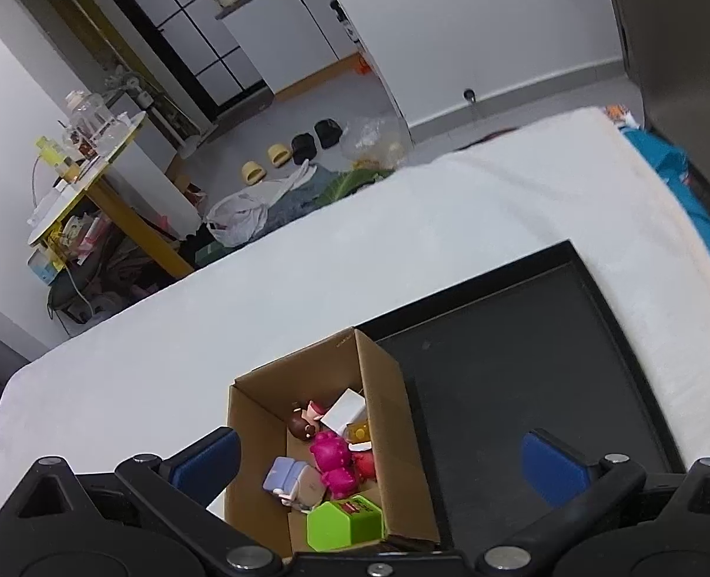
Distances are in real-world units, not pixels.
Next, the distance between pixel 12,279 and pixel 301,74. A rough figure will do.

roughly 186 cm

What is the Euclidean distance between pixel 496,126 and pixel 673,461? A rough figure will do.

Best guess: 133 cm.

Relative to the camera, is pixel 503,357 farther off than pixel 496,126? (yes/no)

no

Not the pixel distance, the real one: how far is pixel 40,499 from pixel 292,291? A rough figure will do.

Roughly 54 cm.

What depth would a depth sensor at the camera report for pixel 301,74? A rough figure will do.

Estimated at 235 cm.

